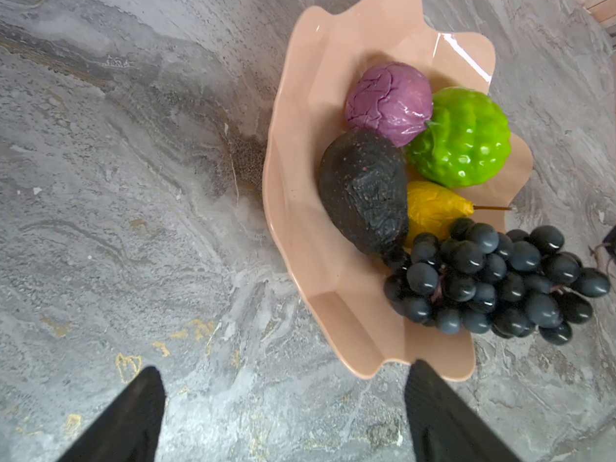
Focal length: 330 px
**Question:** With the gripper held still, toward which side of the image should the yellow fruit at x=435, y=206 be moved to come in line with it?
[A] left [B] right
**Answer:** [A] left

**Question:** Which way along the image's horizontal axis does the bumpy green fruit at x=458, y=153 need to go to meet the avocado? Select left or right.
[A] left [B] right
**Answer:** [A] left

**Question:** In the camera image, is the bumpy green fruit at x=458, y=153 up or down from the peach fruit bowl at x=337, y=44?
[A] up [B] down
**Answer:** [B] down

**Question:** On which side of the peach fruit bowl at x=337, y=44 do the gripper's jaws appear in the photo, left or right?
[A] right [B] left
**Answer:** [B] left

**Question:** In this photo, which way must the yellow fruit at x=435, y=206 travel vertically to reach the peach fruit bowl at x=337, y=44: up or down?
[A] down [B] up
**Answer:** [B] up

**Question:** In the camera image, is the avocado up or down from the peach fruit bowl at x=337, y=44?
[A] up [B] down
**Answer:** [B] down

